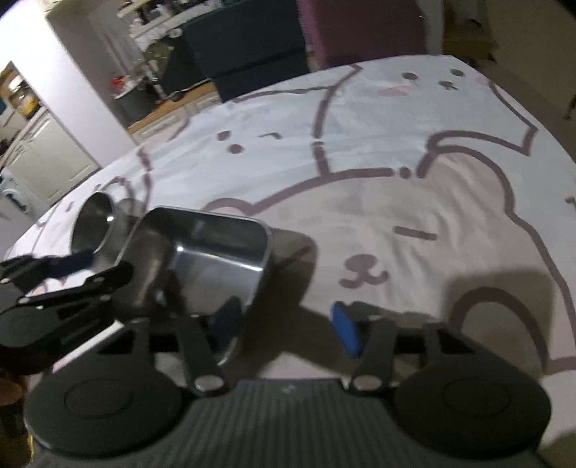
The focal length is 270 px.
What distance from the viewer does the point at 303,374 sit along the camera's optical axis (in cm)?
16.8

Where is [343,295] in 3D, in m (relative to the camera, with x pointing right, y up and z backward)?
(0.040, -0.037, -0.188)

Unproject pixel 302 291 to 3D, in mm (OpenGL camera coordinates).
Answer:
(11, -35, -198)

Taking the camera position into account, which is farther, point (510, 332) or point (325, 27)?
point (325, 27)

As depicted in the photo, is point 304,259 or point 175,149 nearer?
point 304,259

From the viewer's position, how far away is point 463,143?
8.76 inches

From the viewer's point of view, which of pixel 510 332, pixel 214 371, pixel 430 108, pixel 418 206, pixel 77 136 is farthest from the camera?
pixel 77 136

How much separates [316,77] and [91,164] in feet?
7.764

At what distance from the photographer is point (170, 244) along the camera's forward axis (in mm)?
213

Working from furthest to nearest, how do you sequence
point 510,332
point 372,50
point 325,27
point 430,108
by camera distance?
point 372,50
point 325,27
point 430,108
point 510,332

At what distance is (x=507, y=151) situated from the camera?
202mm

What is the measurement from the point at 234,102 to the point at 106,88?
6.317 feet

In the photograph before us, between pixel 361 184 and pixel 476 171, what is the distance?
0.119m

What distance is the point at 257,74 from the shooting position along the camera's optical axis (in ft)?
2.808

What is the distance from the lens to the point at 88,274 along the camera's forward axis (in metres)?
0.274

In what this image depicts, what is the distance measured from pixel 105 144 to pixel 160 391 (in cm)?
235.7

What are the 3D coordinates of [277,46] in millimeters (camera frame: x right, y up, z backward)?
(-39, 698, -758)

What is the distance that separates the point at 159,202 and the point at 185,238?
12.0 cm

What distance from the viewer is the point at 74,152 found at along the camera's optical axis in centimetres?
165.8

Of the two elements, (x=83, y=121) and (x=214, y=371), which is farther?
(x=83, y=121)

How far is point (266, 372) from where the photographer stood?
175 mm

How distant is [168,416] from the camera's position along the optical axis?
42mm

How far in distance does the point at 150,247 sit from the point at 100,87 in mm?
2068
